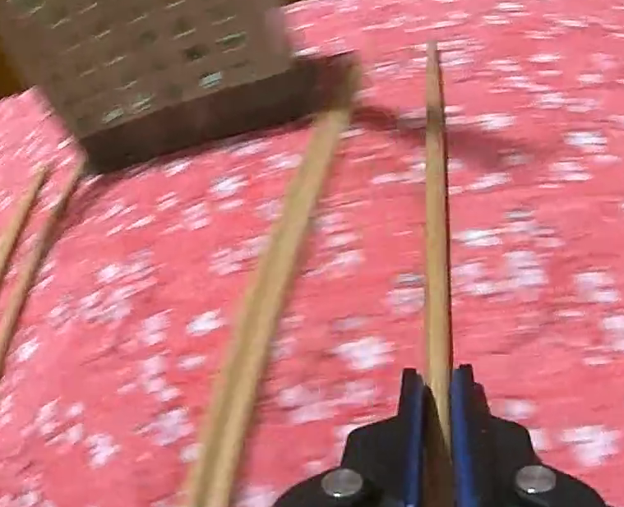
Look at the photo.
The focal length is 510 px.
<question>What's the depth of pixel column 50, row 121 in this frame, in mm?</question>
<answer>Maybe 333 mm.</answer>
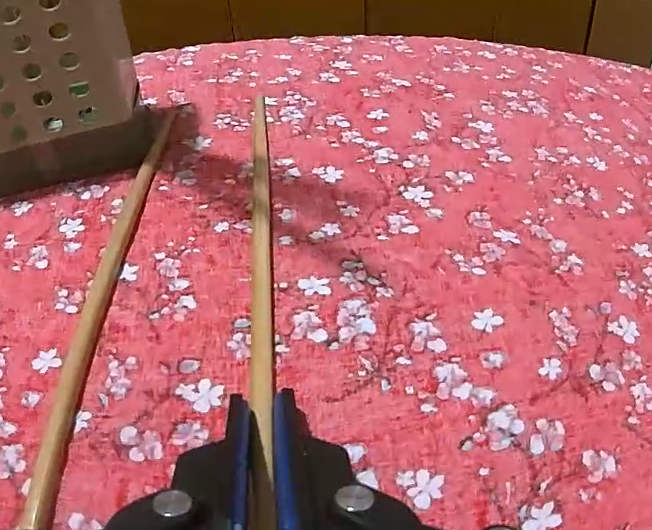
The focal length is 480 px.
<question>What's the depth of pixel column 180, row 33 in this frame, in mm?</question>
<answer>Maybe 1184 mm.</answer>
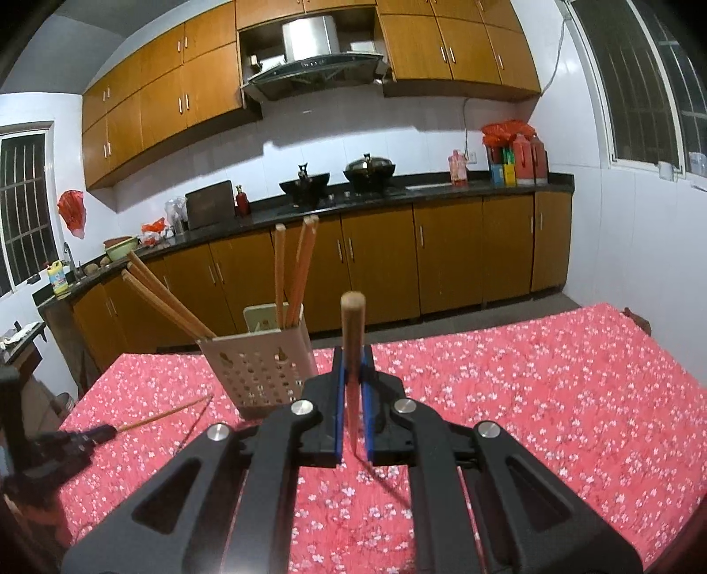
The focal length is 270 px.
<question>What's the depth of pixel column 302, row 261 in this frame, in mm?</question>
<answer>Maybe 222 mm.</answer>
